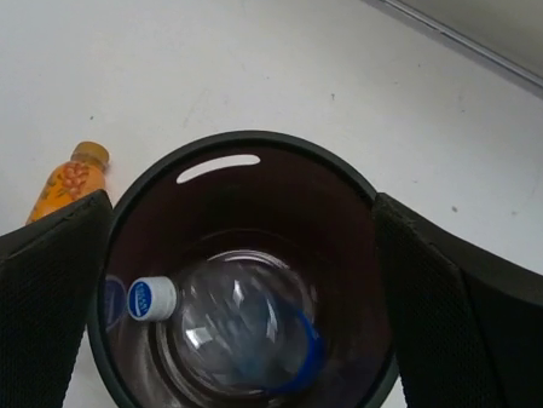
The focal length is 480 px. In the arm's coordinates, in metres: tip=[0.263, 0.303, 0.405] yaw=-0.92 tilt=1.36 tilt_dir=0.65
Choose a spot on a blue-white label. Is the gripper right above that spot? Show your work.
Blue-white label: at (139, 300)
Where the gripper would land: (239, 335)
Gap right in the image ≈ -0.066 m
Gap up in the image ≈ 0.000 m
Image right, in the arm's axes = (cos(yaw), sin(yaw)) = (cos(-0.92), sin(-0.92)) = (0.606, -0.796)
Image up, in the arm's axes = (-sin(yaw), cos(yaw)) = (0.796, 0.606)
Move = gap right * image right + gap up * image up = -0.066 * (0.606, -0.796) + 0.000 * (0.796, 0.606) = (-0.040, 0.053) m
New position = tip + move = (0.263, 0.303) + (-0.040, 0.053) = (0.223, 0.356) m
Distance to move = sqrt((-0.040)^2 + 0.053^2) = 0.066 m
Lined up (within 0.02 m)? 0.066 >= 0.02, so no
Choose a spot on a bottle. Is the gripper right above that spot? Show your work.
Bottle: at (80, 177)
Where the gripper would land: (239, 335)
Gap right in the image ≈ -0.171 m
Gap up in the image ≈ 0.145 m
Image right, in the arm's axes = (cos(yaw), sin(yaw)) = (cos(-0.92), sin(-0.92)) = (0.606, -0.796)
Image up, in the arm's axes = (-sin(yaw), cos(yaw)) = (0.796, 0.606)
Move = gap right * image right + gap up * image up = -0.171 * (0.606, -0.796) + 0.145 * (0.796, 0.606) = (0.012, 0.224) m
New position = tip + move = (0.263, 0.303) + (0.012, 0.224) = (0.275, 0.527) m
Distance to move = sqrt(0.012^2 + 0.224^2) = 0.224 m
Lined up (within 0.02 m)? 0.224 >= 0.02, so no
